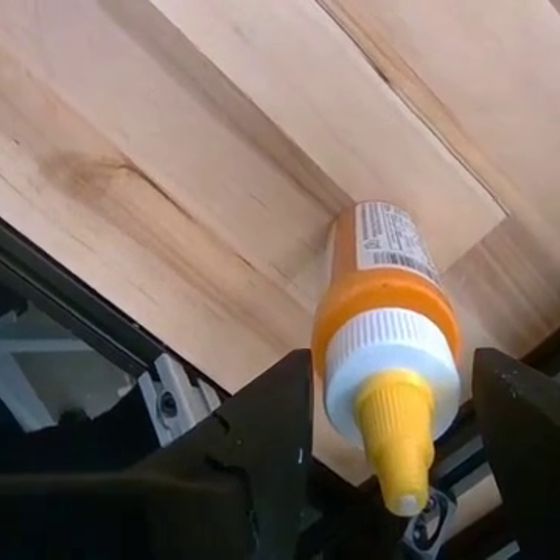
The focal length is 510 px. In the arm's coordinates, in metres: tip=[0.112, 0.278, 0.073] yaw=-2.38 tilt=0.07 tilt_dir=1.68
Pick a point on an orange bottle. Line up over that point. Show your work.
Orange bottle: at (380, 330)
Going straight down, the gripper lands at: (403, 367)
Error right in the picture ≈ -0.005 m
Error up in the picture ≈ 0.014 m
Picture right, in the arm's axes = (cos(yaw), sin(yaw)) = (cos(-2.38), sin(-2.38)) = (-0.724, -0.690)
Picture up, in the arm's axes = (-sin(yaw), cos(yaw)) = (0.690, -0.724)
Move = error right * picture right + error up * picture up = -0.005 * (-0.724, -0.690) + 0.014 * (0.690, -0.724) = (0.013, -0.007) m
Target = tip + move = (0.112, 0.278) + (0.013, -0.007) = (0.125, 0.271) m
Distance to move = sqrt(0.013^2 + (-0.007)^2) = 0.015 m
Lined up already (within 0.02 m)? 0.015 < 0.02, so yes
